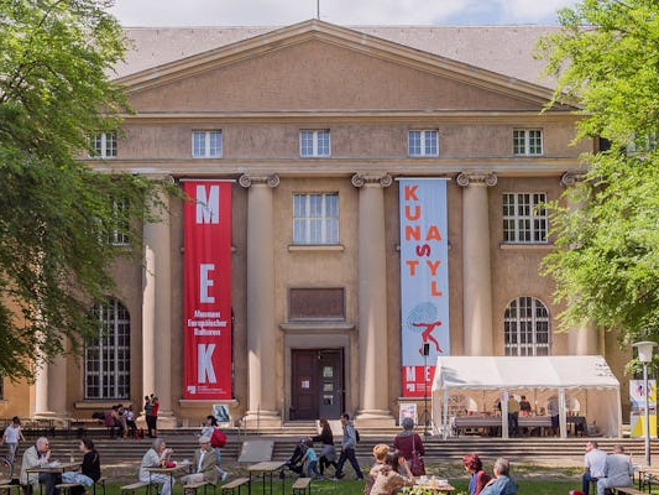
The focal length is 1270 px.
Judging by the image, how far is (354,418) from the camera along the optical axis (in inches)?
1538

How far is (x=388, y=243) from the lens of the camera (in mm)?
40577

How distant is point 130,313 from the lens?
41.0 meters

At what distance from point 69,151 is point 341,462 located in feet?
33.9

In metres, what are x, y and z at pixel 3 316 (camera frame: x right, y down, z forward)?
(-7.99, 1.68, 30.97)

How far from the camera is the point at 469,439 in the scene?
33.4 metres

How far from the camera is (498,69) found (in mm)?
45045

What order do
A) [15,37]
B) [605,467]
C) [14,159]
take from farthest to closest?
[15,37], [14,159], [605,467]

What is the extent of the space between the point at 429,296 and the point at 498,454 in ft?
27.1

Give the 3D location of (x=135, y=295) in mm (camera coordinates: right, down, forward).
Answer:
(-6273, 1538, 40924)

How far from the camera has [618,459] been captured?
62.1 ft

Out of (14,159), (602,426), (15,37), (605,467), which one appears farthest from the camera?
(602,426)

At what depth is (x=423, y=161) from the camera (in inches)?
1573

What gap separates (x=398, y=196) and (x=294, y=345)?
5.79 m

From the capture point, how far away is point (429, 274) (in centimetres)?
3990

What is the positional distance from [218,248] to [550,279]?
10.7m

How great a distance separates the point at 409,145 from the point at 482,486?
25152 mm

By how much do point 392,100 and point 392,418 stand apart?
9.95 meters

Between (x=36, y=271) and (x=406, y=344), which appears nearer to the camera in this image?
(x=36, y=271)

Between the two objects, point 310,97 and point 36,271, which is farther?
point 310,97

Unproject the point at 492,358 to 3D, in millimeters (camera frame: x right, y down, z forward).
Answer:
(4686, 3177, 36442)

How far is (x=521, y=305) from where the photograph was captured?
134 feet
